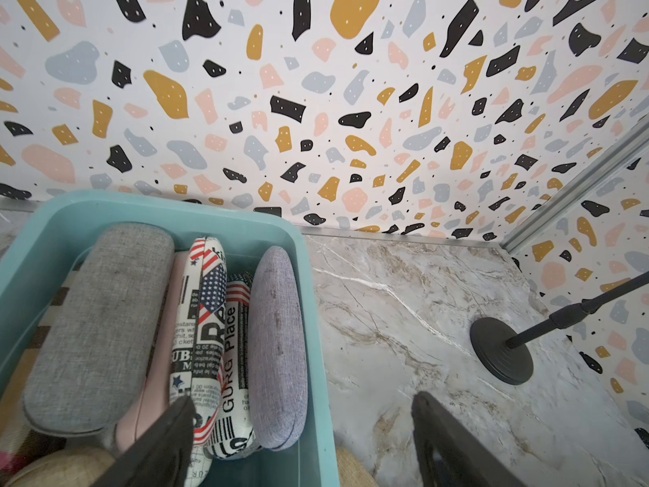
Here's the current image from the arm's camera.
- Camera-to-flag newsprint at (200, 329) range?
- Roughly 19.9 cm.
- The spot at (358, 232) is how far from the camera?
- Roughly 60.5 cm.
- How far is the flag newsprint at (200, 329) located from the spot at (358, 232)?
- Roughly 44.6 cm.
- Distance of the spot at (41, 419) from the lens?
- Roughly 13.6 cm.
